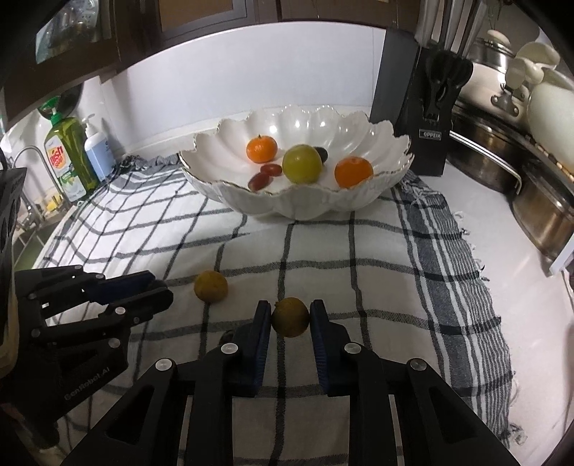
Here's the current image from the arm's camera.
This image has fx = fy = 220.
How far is the spot at pixel (314, 91) from where the picture was taken in meters?
=> 0.348 m
How far is the spot at pixel (272, 84) from where the picture was taken in meters?
=> 0.334 m
How far is the spot at pixel (311, 277) from where the picture was taken in meters?
=> 0.178 m
How far is the spot at pixel (262, 160) from where the picture was taken in meters?
=> 0.299 m
